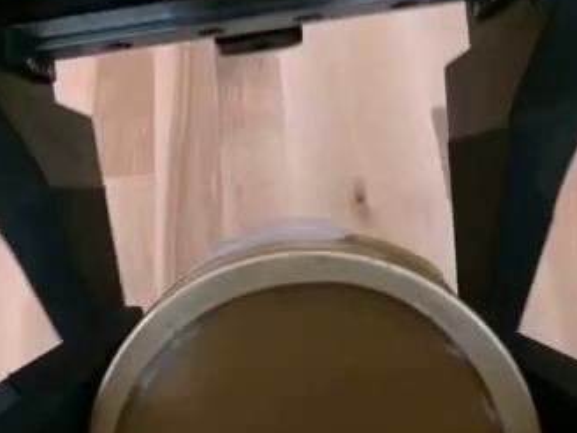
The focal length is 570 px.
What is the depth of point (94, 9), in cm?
11.2
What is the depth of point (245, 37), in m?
0.123
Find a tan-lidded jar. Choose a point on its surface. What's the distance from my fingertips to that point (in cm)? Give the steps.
Where the fingertips would meet: pixel (303, 336), depth ≈ 10.9 cm
Tan-lidded jar: pixel (314, 421), depth ≈ 7.3 cm
Forward = object depth - fingertip depth = 7.3 - 10.9 = -3.6 cm
Right of the fingertips ≈ -0.2 cm
Down from the fingertips ≈ 0.5 cm
Total distance = sqrt(forward^2 + right^2 + down^2) = sqrt((-3.6)^2 + (-0.2)^2 + 0.5^2) = 3.6 cm
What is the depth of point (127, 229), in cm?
36.3
